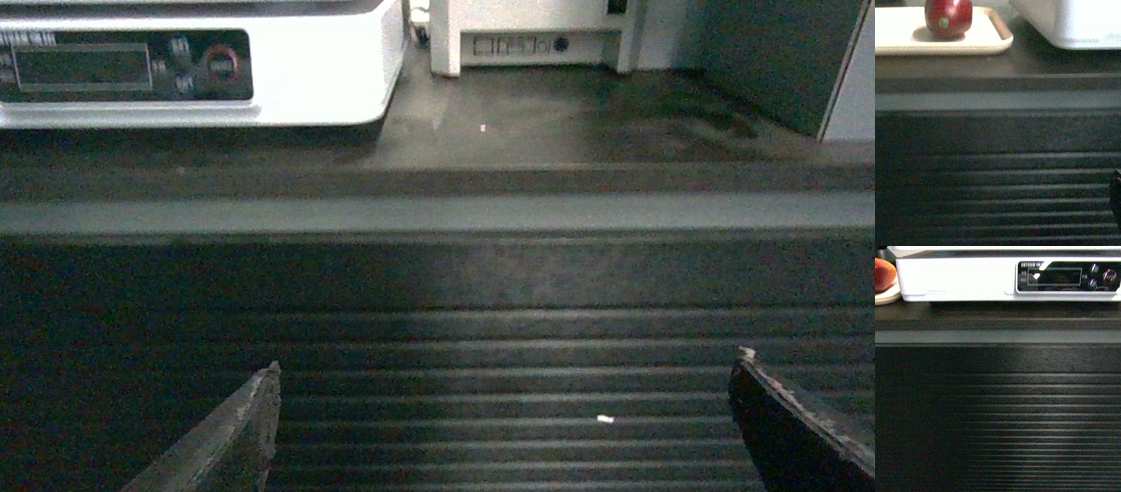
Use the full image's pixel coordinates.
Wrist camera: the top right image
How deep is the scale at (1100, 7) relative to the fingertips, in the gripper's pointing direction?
Roughly 8.6 in.
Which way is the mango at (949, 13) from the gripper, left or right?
The answer is left.
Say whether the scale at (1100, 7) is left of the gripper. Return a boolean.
false
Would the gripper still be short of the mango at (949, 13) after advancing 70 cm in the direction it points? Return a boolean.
false
